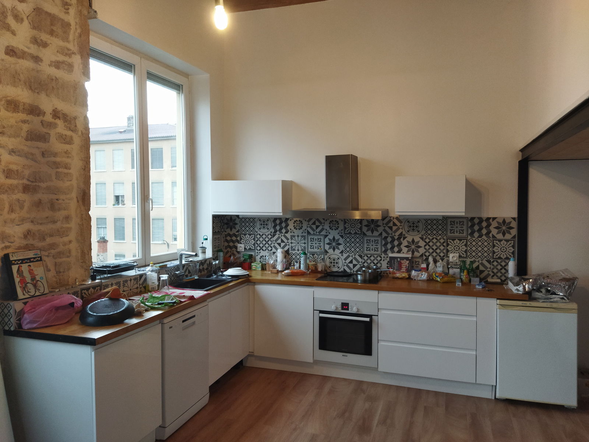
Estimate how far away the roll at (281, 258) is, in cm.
486.4
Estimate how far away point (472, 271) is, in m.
4.136
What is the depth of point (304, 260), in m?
4.801
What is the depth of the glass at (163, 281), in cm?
388.0
